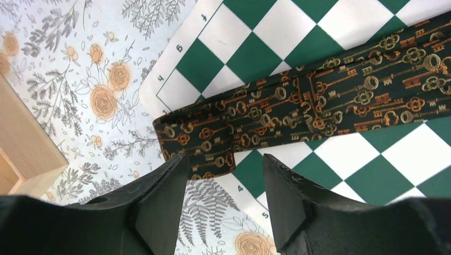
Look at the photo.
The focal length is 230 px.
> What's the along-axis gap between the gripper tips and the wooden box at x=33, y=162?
2.6 in in the pointing direction.
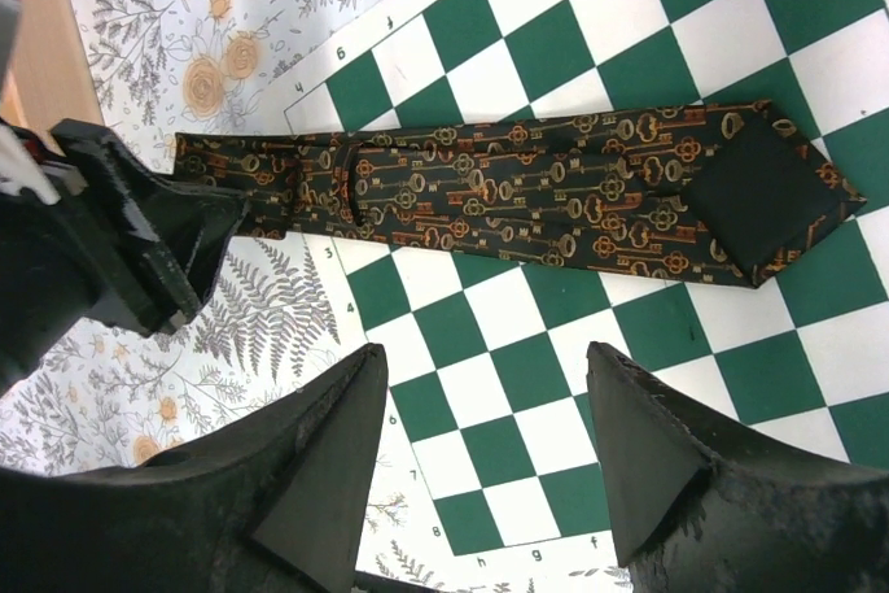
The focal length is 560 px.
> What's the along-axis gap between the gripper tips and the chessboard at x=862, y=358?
1.9 in in the pointing direction.
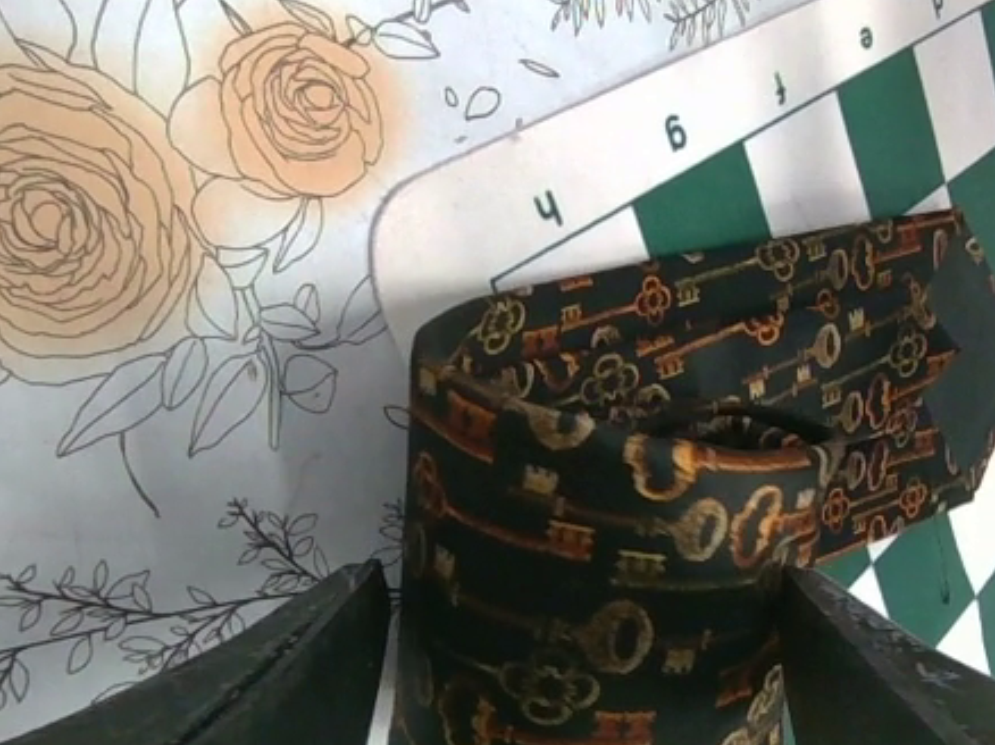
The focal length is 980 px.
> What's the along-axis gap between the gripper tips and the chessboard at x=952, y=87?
6.6 in in the pointing direction.
